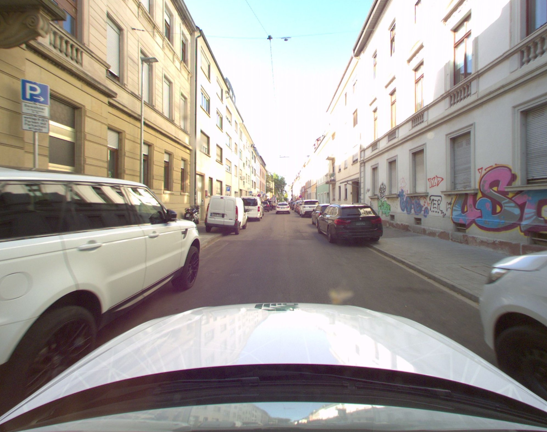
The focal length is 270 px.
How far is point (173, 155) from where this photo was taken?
14.6m

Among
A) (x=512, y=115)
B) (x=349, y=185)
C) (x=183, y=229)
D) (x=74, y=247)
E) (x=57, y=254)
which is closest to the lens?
(x=57, y=254)

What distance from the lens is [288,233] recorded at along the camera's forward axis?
12.6 m

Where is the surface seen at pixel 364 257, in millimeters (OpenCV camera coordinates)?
(2565, 1136, 7581)

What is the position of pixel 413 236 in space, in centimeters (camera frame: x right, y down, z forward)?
(565, 79, 1084)

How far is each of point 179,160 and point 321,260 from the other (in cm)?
1163

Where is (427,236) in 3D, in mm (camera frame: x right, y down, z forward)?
(6026, 781, 10514)

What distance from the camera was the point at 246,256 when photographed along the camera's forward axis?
765 cm

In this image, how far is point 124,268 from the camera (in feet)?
9.08

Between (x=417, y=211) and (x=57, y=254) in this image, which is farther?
(x=417, y=211)

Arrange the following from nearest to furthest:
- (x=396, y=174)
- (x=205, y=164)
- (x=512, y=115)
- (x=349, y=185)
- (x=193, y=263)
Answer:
(x=193, y=263) < (x=512, y=115) < (x=396, y=174) < (x=205, y=164) < (x=349, y=185)

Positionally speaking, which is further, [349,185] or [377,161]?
[349,185]

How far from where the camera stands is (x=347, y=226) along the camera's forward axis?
9.33 m

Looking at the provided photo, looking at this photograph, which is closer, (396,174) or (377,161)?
(396,174)

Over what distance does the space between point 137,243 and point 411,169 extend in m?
12.3

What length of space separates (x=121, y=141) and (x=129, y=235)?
8.83m

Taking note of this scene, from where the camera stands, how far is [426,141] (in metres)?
10.8

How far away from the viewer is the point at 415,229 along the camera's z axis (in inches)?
465

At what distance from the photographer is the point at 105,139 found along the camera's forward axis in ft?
27.2

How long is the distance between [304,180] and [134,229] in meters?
70.1

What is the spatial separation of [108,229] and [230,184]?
2491 centimetres

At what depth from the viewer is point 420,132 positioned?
11063 millimetres

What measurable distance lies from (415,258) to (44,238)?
740cm
